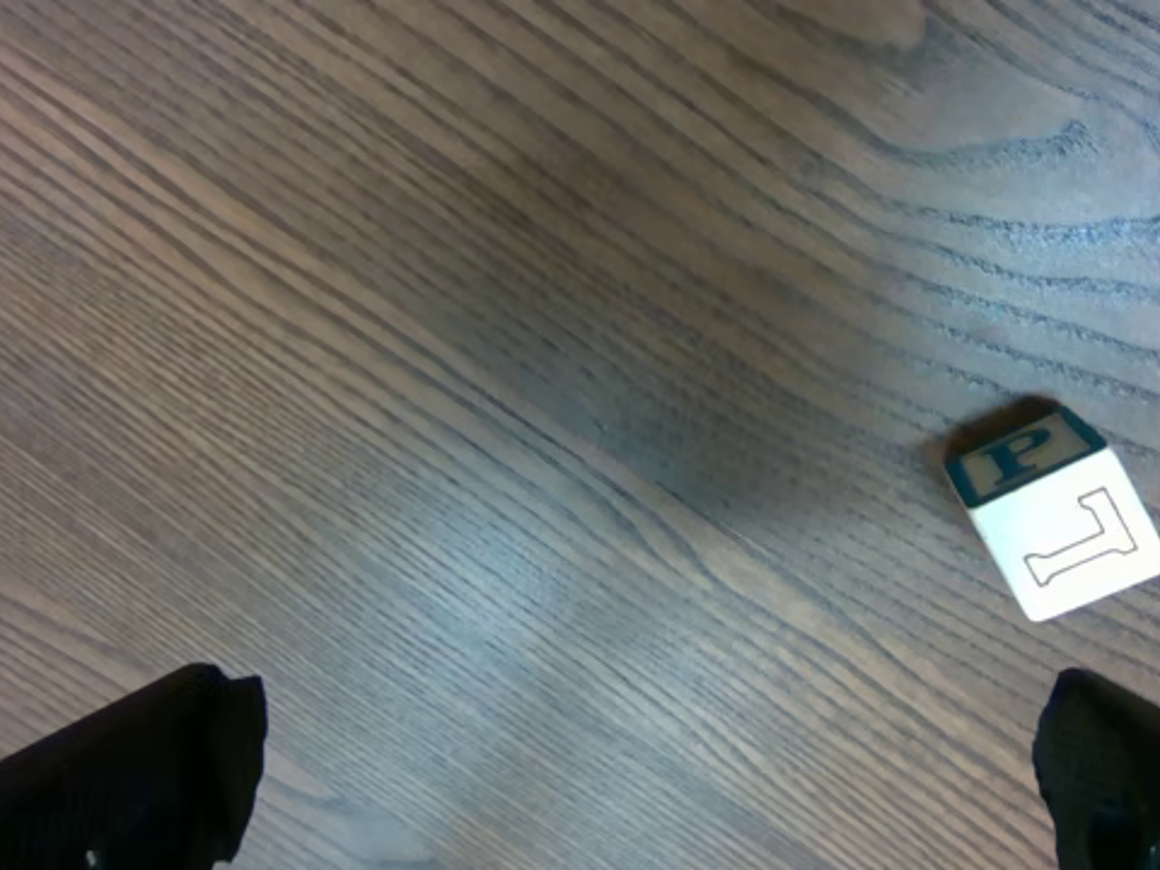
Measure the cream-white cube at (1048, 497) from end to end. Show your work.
Real size ≈ 3.9 cm
Opposite edges: (1014, 431), (1100, 596)
Size in pixels = √((1100 - 1014)² + (596 - 431)²) = 186 px
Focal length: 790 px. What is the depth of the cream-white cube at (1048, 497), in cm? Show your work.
Distance from the camera = focal length · real size / size in pixels = 790 · 3.9 / 186 = 16.6 cm
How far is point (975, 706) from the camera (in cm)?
20.9
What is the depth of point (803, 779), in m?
0.227
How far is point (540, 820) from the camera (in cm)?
25.2
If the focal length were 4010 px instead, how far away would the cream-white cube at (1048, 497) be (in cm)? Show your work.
Distance from the camera = focal length · real size / size in pixels = 4010 · 3.9 / 186 = 84.1 cm
